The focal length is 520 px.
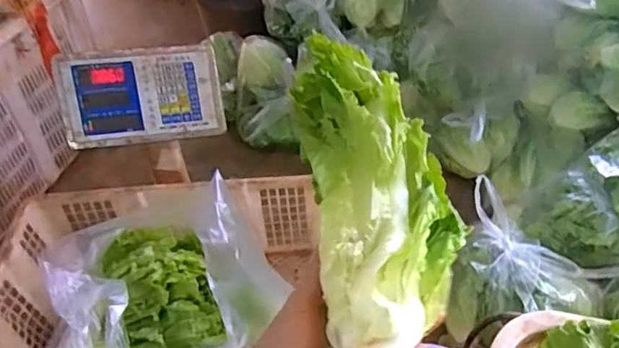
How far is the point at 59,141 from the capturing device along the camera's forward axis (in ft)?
4.018

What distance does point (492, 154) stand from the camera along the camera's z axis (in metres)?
1.119

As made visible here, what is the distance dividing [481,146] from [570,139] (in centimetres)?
18.5

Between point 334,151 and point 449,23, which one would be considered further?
point 449,23

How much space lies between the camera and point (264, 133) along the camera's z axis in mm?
1265

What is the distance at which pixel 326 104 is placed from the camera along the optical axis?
40.5 centimetres

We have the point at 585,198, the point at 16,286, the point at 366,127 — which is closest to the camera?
the point at 366,127

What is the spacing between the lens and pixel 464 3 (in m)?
1.141

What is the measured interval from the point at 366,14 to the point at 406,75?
219mm

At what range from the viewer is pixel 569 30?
3.473 ft

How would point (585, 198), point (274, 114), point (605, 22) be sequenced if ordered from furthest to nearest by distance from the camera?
point (274, 114)
point (605, 22)
point (585, 198)

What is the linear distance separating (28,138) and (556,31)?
110.9 cm

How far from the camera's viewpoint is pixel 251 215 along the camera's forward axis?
91.3 centimetres

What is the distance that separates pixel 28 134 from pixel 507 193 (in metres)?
0.977

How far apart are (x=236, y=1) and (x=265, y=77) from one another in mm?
336

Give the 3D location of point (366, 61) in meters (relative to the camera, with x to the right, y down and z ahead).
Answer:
(0.044, -0.084, 0.397)

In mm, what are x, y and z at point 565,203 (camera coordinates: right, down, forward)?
(465, 52, 886)

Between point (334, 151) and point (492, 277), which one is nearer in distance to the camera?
point (334, 151)

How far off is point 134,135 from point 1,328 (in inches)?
13.03

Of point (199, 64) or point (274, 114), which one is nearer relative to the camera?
point (199, 64)

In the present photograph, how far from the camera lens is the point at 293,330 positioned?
35.3 cm

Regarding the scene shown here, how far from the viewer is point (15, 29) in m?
1.087

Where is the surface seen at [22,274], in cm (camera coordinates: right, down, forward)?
(-40.7, 14.8, 81.7)
